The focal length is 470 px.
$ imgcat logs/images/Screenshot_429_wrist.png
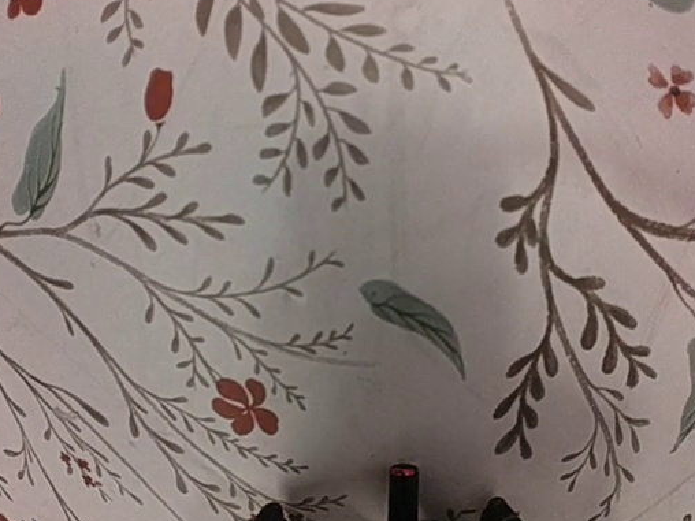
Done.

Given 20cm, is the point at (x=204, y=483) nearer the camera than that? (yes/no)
yes
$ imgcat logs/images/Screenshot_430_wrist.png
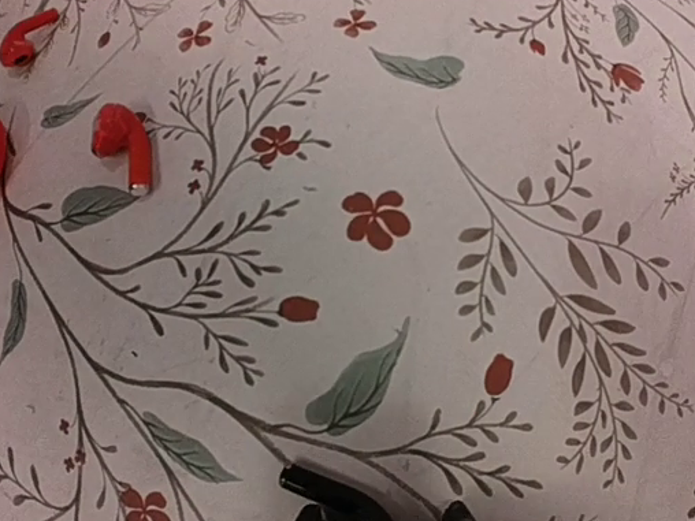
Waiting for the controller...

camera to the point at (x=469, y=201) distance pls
11.4cm
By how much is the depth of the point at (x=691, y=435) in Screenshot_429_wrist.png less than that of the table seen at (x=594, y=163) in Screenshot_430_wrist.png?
3.4cm
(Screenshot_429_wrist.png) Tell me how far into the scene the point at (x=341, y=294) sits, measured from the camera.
8.2cm
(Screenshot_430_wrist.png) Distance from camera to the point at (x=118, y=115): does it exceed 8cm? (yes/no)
yes
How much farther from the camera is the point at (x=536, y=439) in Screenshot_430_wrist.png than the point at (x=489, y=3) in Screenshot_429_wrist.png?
2.8cm
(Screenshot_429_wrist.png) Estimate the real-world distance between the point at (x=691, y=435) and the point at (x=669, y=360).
2.3cm
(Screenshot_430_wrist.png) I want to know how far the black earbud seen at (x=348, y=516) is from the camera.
9.3cm
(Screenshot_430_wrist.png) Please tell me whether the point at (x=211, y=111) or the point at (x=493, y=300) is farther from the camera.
the point at (x=211, y=111)
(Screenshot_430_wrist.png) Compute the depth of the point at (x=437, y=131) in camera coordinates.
12.0cm
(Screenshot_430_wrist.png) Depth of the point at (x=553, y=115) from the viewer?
11.9cm
